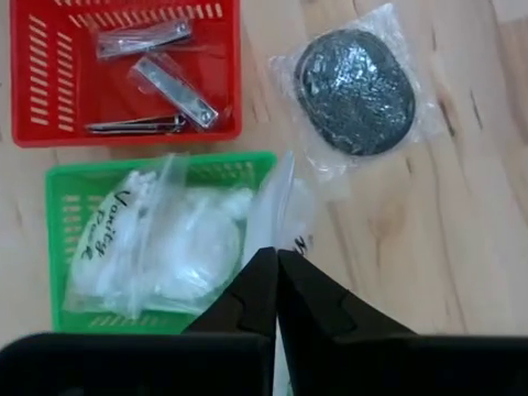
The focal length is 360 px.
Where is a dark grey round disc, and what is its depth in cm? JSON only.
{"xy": [355, 94], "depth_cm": 25.7}
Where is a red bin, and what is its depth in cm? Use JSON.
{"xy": [77, 91], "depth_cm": 28.4}
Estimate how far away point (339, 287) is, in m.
0.077
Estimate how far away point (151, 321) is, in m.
0.229
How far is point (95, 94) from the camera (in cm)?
28.4
